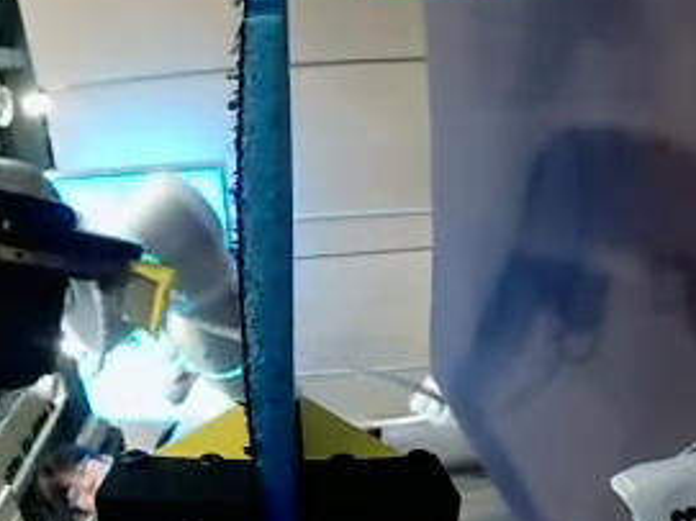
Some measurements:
pixel (x=34, y=442) z-depth - 577.7 centimeters
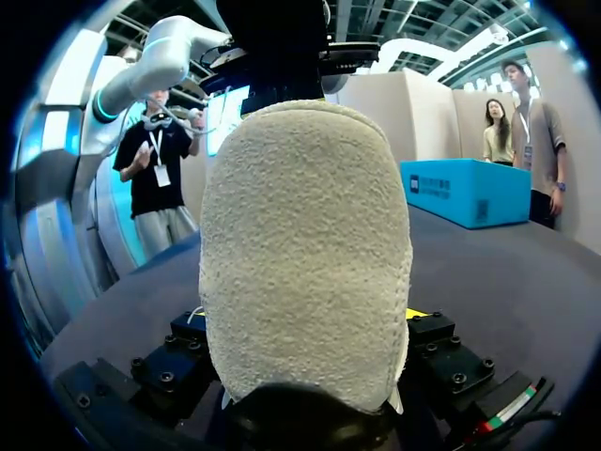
pixel (x=407, y=183) z-depth - 58.5 centimeters
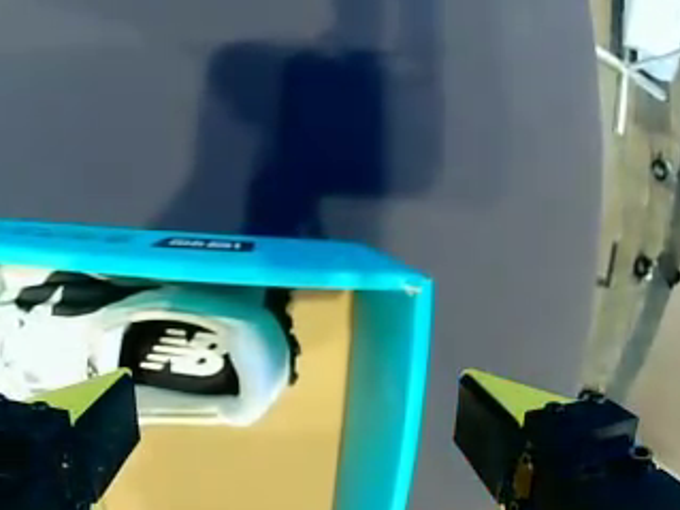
pixel (x=143, y=45) z-depth - 29.6 centimeters
